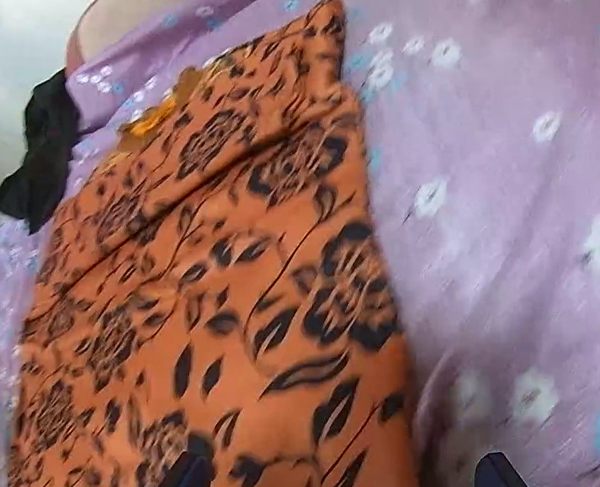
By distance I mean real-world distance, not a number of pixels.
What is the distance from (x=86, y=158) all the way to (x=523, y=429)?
70.5cm

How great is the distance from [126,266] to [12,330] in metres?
0.37

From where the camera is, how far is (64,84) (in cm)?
68.3

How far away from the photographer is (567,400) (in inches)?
4.36

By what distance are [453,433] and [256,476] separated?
0.290 feet

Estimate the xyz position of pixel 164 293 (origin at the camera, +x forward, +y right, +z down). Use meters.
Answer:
(0.278, -0.097, 0.032)

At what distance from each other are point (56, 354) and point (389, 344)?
35.1cm

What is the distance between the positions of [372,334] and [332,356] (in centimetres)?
2.0

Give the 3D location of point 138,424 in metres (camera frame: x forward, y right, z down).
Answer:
(0.225, -0.105, 0.108)

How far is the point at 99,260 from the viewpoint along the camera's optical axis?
0.39 meters

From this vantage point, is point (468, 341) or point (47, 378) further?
point (47, 378)

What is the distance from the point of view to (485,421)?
0.410 ft

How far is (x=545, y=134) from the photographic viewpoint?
16.8cm

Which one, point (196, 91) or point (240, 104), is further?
point (196, 91)

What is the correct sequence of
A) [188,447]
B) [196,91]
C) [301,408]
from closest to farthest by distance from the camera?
[301,408] < [188,447] < [196,91]

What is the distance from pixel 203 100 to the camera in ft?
1.31

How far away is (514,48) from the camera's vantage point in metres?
0.21

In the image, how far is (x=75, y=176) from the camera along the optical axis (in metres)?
0.62

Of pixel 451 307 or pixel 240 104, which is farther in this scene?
pixel 240 104

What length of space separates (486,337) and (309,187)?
0.13 metres

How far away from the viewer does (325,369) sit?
0.546 feet

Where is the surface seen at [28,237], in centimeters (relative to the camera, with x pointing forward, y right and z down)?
(67.9, -53.1, -4.6)

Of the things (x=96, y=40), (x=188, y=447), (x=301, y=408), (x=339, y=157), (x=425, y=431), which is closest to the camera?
(x=425, y=431)
